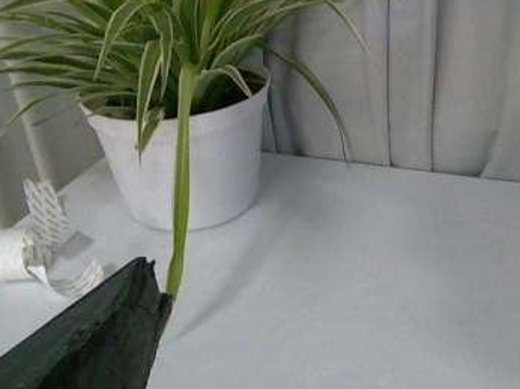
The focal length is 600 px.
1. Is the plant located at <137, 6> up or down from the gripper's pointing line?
down
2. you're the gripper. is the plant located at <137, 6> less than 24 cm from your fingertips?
no
